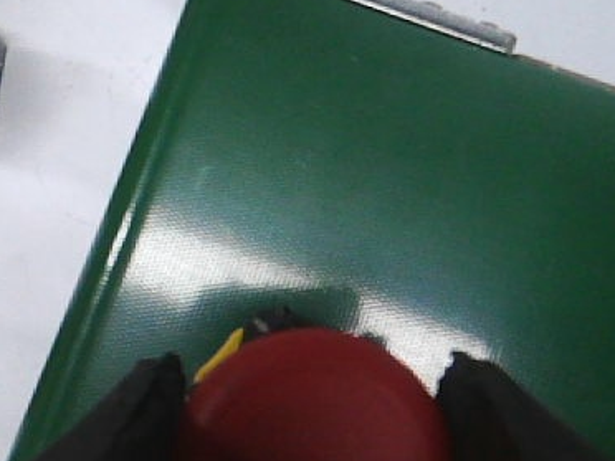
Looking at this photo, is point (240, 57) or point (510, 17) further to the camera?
point (510, 17)

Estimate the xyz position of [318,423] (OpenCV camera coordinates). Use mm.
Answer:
(1, 26, 108)

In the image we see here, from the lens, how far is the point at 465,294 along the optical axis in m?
0.19

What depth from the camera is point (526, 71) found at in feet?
0.63

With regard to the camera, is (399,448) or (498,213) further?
(498,213)

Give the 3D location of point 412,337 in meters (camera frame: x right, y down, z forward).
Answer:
(0.024, 0.025, 0.186)

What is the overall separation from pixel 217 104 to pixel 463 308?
0.07 meters

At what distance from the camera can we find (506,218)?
18.9 centimetres

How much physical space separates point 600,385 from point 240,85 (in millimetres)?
108

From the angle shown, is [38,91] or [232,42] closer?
[232,42]

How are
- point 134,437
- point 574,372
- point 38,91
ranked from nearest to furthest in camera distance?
point 134,437 < point 574,372 < point 38,91

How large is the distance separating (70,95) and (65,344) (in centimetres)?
10.4

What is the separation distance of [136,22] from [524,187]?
0.14m

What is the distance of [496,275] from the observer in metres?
0.19

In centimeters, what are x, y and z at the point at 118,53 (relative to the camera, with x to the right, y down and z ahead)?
(-6.1, -5.7, 26.3)

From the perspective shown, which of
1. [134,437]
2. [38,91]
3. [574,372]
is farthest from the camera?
[38,91]

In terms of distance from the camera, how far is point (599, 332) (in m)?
0.19

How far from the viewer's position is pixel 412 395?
0.368 feet

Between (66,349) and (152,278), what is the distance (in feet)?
0.08

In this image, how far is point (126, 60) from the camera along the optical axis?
0.26 m

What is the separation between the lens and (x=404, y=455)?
0.358 feet

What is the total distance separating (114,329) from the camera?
0.609 ft

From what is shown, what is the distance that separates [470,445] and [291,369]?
0.086ft
